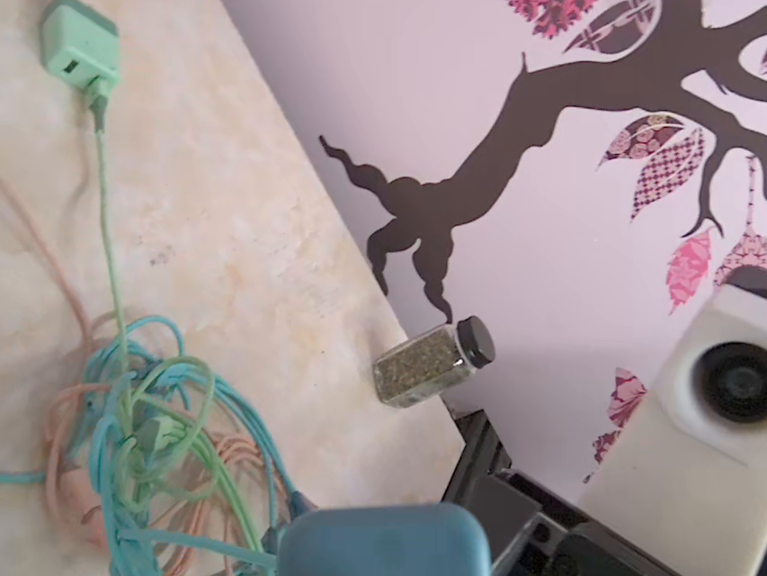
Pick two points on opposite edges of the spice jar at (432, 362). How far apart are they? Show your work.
Physical size ≈ 11.4 cm
Opposite edges: (376, 389), (489, 335)
Size in the image = √((489 − 376)² + (389 − 335)²) = 125 px
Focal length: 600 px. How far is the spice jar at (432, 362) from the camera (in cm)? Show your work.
Depth = focal length × physical size ÷ size in the image = 600 × 11.4 ÷ 125 = 54.7 cm
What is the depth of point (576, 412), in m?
0.70
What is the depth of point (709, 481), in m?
0.15
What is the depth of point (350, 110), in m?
0.67
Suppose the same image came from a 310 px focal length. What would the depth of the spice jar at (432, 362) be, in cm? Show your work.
Depth = focal length × physical size ÷ size in the image = 310 × 11.4 ÷ 125 = 28.3 cm
